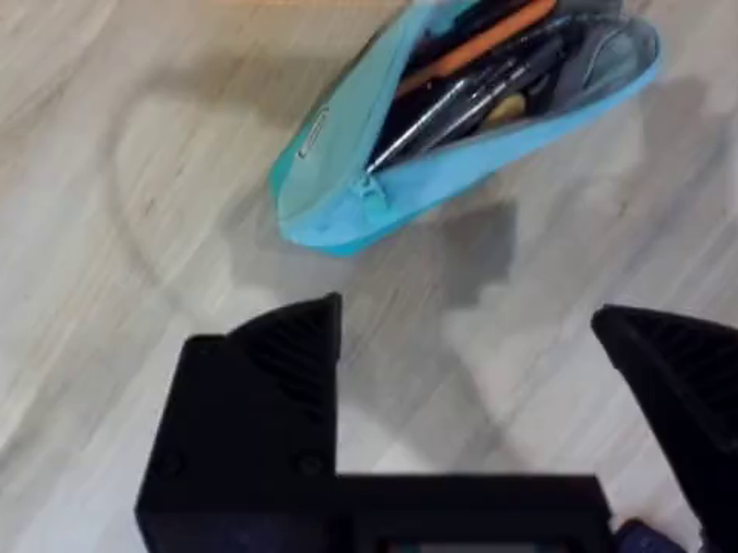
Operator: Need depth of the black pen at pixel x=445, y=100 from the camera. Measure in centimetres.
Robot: 34.2
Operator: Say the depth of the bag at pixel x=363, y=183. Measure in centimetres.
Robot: 28.3
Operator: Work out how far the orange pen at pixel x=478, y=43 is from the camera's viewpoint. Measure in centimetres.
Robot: 33.3
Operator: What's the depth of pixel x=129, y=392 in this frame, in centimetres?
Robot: 37.6
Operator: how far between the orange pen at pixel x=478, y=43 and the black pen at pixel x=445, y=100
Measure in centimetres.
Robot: 3.6
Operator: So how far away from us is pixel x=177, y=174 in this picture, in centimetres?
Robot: 36.1
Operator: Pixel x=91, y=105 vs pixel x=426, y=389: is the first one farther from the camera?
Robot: no
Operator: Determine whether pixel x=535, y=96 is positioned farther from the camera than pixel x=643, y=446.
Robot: no
